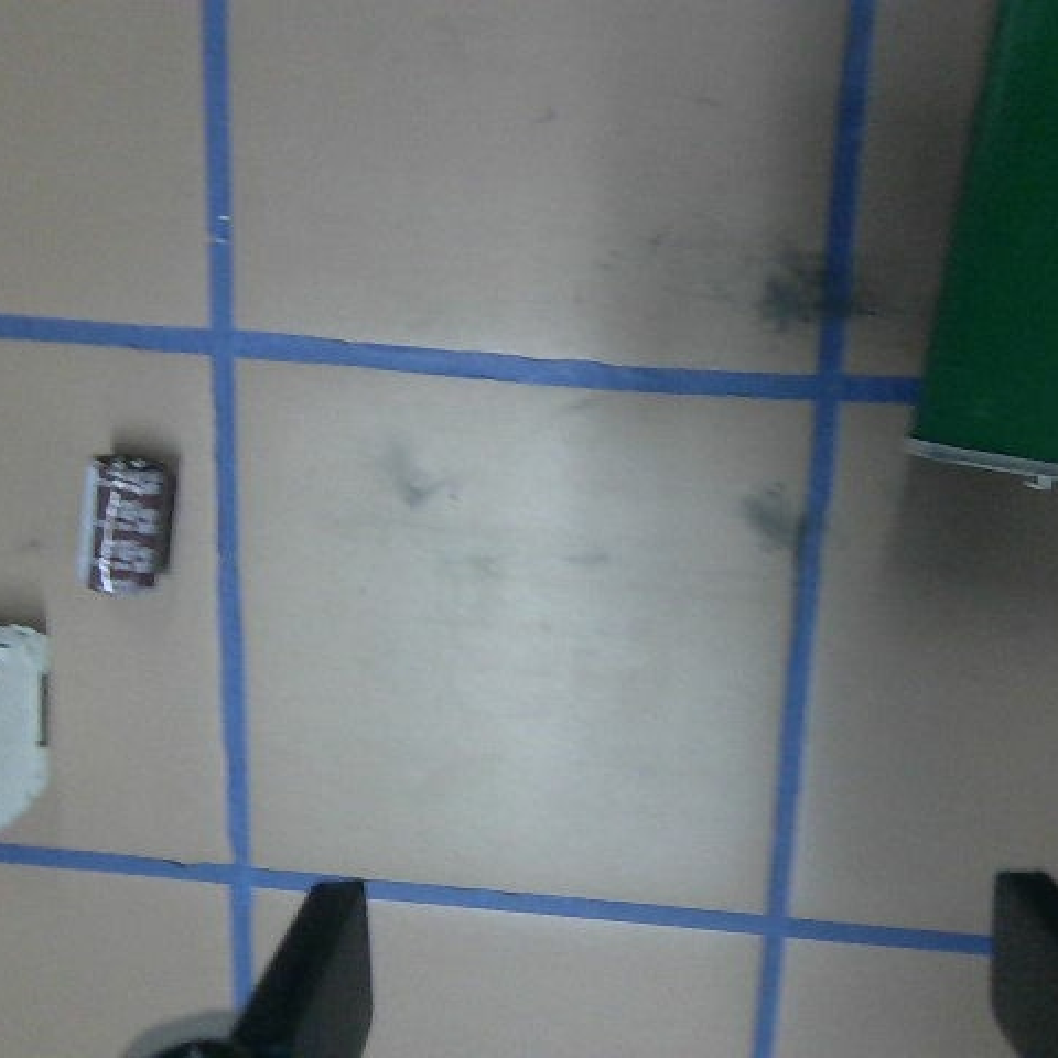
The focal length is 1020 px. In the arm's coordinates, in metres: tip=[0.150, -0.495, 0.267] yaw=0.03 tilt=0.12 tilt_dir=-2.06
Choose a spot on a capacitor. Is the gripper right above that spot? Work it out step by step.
Capacitor: pixel (124, 552)
Going straight down, the gripper lands at: (661, 532)
Error right in the image ≈ -0.221 m
Error up in the image ≈ -0.004 m
Image right, in the arm's axes = (cos(yaw), sin(yaw)) = (cos(0.03), sin(0.03)) = (1.000, 0.030)
Image up, in the arm's axes = (-sin(yaw), cos(yaw)) = (-0.030, 1.000)
Move = error right × image right + error up × image up = -0.221 × (1.000, 0.030) + (-0.004) × (-0.030, 1.000) = (-0.221, -0.011) m
Target = tip + move = (0.150, -0.495) + (-0.221, -0.011) = (-0.071, -0.506) m
Length of the move = √((-0.221)² + (-0.011)²) = 0.221 m
Lined up (within 0.02 m)? 0.221 ≥ 0.02, so no
